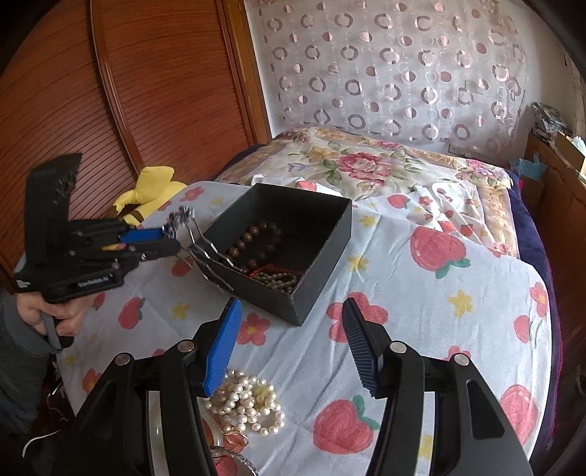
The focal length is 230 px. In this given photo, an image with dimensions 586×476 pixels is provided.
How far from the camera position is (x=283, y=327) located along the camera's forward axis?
0.202 meters

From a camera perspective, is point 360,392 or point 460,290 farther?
point 460,290

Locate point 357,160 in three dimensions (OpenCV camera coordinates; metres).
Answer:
(0.309, -0.408, 0.987)

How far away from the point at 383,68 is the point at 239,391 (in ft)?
6.634

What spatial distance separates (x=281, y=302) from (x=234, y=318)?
7.7 centimetres

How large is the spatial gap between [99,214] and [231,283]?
82.0 centimetres

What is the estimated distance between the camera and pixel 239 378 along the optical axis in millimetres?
165

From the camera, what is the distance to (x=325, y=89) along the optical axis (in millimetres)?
1617

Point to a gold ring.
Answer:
(236, 438)

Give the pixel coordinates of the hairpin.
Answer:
[180,222]

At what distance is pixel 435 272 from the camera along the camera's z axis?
0.693 feet

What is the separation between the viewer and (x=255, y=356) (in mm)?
185

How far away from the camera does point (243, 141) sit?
1206 mm

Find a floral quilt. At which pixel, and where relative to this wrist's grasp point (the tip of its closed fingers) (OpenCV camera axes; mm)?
(366,161), offset (349, -440, 847)

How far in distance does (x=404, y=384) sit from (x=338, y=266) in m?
0.191

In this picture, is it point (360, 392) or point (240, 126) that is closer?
point (360, 392)

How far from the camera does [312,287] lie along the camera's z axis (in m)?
0.190

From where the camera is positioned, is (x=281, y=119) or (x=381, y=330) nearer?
(x=381, y=330)

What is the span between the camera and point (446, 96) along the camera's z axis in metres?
1.146

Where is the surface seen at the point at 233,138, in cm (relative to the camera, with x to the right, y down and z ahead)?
(-32.9, -60.7, 112.9)
